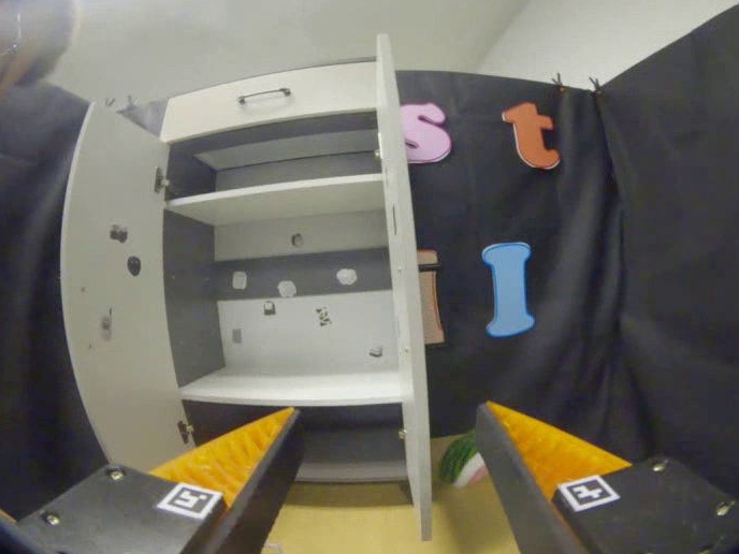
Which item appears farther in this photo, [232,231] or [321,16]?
[321,16]

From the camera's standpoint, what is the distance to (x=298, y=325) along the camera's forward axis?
0.89 metres

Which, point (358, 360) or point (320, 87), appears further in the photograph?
point (358, 360)

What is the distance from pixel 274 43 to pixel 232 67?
422 mm

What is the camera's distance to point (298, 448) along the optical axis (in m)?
0.14

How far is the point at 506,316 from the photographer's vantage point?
96.0 centimetres

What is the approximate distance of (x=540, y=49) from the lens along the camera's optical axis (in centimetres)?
136.9

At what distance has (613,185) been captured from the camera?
37.20 inches

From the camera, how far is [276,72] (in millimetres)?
611

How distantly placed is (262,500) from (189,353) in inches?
28.13

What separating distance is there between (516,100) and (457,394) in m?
1.13

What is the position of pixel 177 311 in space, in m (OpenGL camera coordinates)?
(-0.415, -0.087, -0.659)

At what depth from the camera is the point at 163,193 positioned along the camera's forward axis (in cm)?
60.9

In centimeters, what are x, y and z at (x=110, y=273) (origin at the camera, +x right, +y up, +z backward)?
(-42.1, 0.4, -44.2)

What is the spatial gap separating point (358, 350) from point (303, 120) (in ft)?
2.10

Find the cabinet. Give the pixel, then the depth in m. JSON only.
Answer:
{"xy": [285, 304], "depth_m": 0.885}

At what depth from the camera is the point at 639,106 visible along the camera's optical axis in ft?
2.48

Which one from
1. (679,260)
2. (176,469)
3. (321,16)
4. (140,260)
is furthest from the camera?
(321,16)
